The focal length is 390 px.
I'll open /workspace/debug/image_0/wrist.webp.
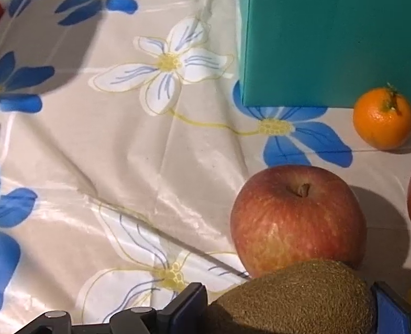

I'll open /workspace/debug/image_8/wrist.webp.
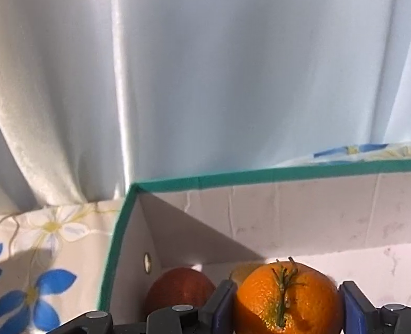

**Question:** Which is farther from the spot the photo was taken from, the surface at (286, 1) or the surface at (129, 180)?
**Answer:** the surface at (129, 180)

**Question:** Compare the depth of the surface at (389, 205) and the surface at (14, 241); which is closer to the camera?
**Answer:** the surface at (389, 205)

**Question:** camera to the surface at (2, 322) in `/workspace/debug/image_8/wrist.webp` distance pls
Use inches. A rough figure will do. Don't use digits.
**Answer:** thirteen inches

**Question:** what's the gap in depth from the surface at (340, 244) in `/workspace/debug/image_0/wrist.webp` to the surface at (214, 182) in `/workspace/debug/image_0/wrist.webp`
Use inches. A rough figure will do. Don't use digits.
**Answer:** three inches

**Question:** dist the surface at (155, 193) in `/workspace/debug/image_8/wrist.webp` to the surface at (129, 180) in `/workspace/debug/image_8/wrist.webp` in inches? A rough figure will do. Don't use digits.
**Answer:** six inches

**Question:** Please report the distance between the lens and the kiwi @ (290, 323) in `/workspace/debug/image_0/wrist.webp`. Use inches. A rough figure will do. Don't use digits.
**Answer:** four inches

